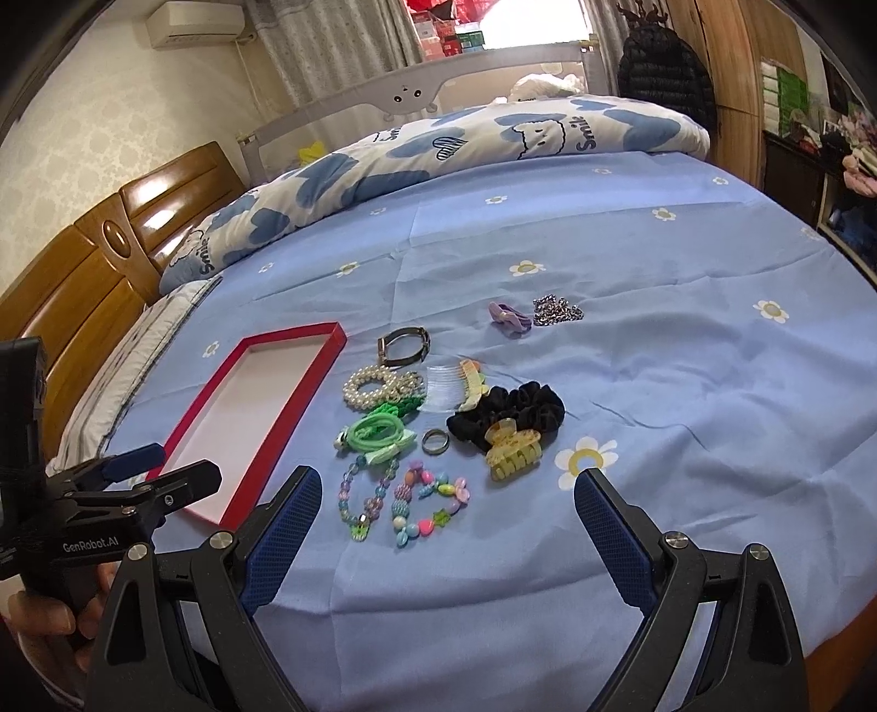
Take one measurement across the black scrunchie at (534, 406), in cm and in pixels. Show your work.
Physical span ≈ 8.9 cm
Edge pixels: (449, 432), (559, 398)
Apparent span = √((559 - 449)² + (432 - 398)²) = 115 px
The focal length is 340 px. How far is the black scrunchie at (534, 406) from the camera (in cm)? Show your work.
Distance from the camera = focal length · physical span / apparent span = 340 · 8.9 / 115 = 26.3 cm
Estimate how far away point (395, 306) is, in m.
0.442
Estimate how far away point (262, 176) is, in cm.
144.7
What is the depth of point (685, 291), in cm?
31.6
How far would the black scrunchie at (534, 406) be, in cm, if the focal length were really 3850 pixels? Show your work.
Distance from the camera = focal length · physical span / apparent span = 3850 · 8.9 / 115 = 298.0 cm
